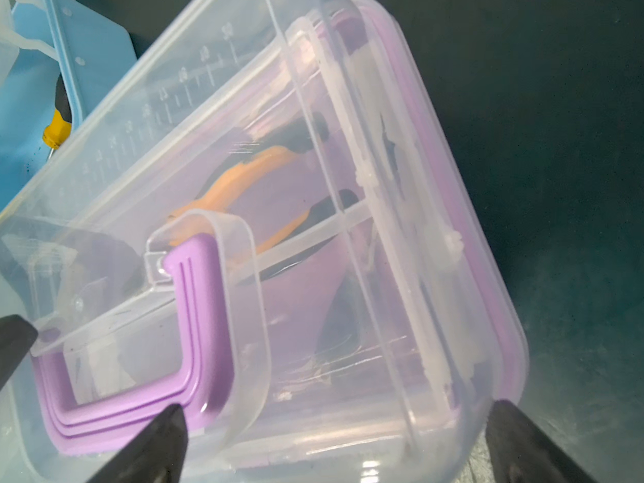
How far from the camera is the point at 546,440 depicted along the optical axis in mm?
79

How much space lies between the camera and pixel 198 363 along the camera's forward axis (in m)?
0.126

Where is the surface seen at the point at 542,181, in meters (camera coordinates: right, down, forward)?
(0.109, -0.028, 0.169)

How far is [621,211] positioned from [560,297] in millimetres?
44

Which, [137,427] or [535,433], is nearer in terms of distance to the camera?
[535,433]

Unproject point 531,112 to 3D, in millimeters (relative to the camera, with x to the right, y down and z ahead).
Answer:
(105, -61, 171)

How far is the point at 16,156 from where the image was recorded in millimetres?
399

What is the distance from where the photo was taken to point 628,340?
154 millimetres

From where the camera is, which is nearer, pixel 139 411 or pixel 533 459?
pixel 533 459

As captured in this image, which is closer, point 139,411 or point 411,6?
point 139,411

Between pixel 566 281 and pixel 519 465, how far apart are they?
114 millimetres

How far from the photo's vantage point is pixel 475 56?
18.4 centimetres

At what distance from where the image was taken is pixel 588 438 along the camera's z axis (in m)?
0.161

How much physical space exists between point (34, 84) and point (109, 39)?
127mm

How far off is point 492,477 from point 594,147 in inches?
6.34

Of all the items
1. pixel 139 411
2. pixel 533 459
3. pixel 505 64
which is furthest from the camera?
pixel 505 64

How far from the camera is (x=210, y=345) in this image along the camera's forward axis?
12.5 cm

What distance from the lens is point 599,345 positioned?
0.159 metres

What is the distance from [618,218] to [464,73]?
0.100m

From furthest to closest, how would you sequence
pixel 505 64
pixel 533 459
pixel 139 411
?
pixel 505 64 > pixel 139 411 > pixel 533 459

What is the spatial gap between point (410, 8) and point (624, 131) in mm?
127

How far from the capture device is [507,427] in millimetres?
86

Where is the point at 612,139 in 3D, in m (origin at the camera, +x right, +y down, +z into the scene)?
(0.133, -0.044, 0.156)
